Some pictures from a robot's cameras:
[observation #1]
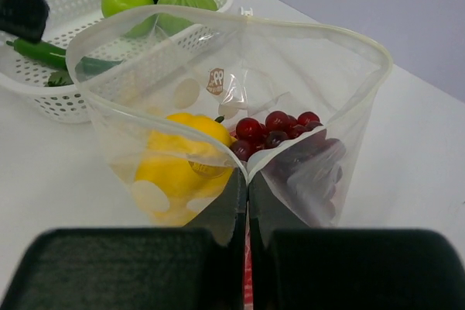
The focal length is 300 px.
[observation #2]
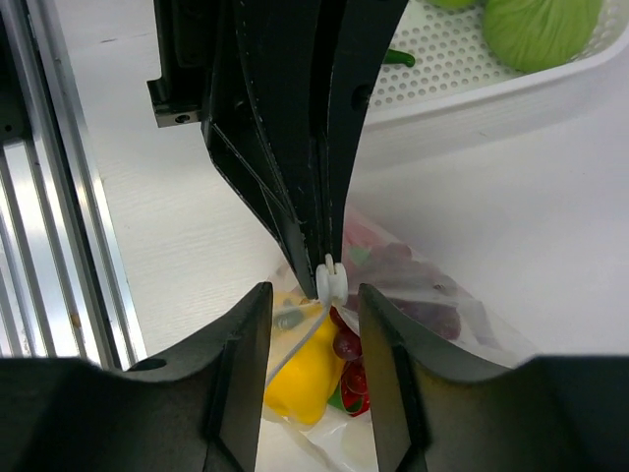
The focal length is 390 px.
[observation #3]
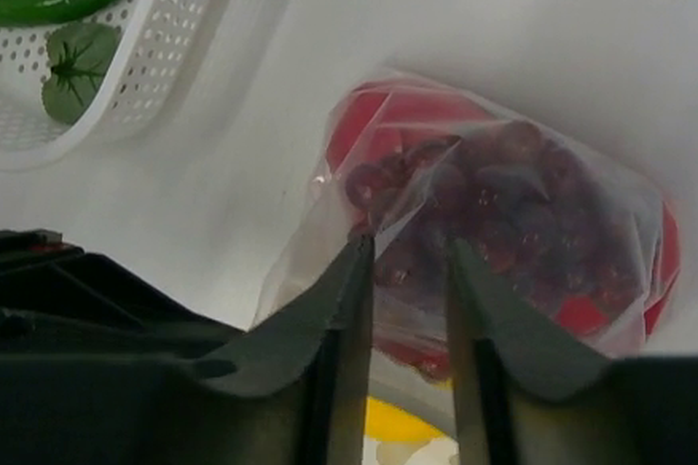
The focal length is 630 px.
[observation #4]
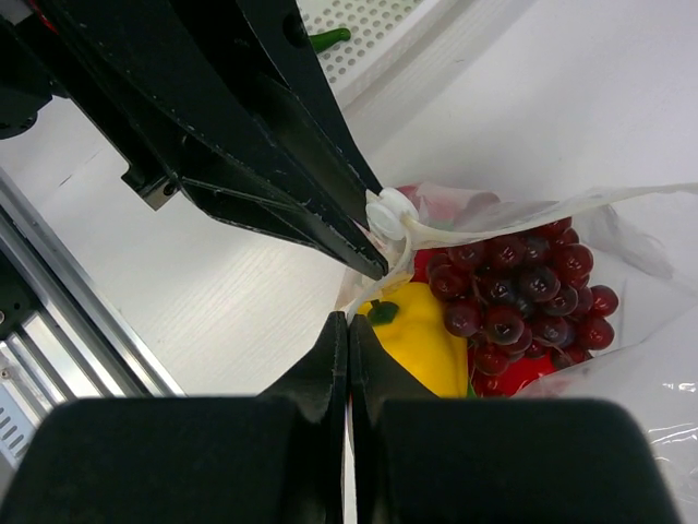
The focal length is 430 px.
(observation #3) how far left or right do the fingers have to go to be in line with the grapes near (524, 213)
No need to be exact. 0.04 metres right
